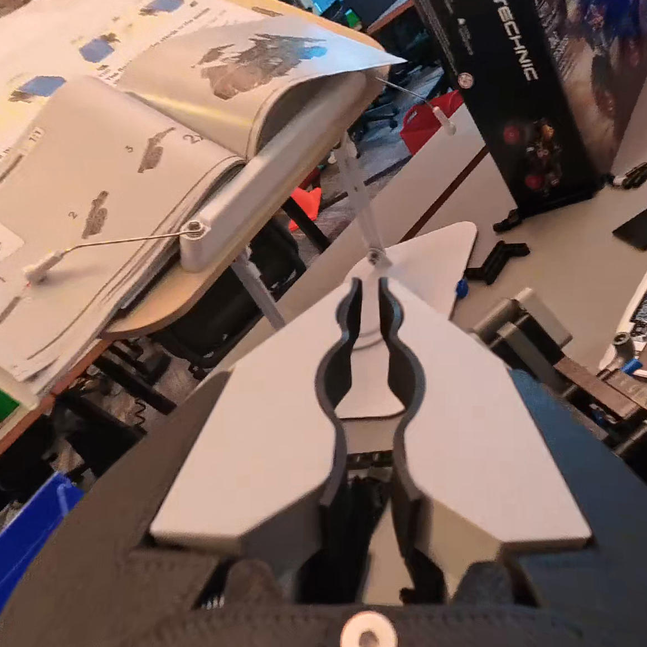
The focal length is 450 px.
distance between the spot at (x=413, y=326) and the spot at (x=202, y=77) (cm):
28
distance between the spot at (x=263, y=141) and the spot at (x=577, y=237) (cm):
23
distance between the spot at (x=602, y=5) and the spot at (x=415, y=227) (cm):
25
